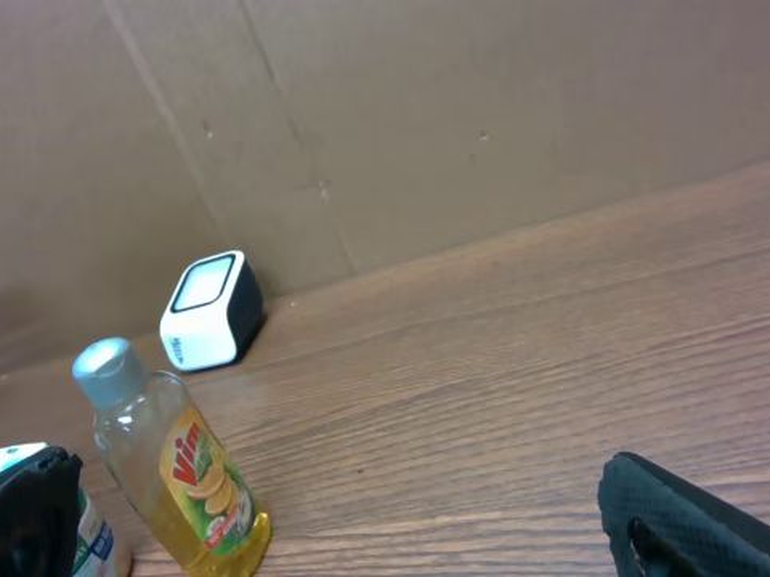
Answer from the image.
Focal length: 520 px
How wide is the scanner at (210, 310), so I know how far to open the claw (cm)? Roughly 12.4 cm.
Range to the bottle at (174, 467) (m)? Roughly 0.280 m.
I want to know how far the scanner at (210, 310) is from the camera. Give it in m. Roughly 0.557 m.
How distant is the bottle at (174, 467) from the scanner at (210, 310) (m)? Roughly 0.292 m.
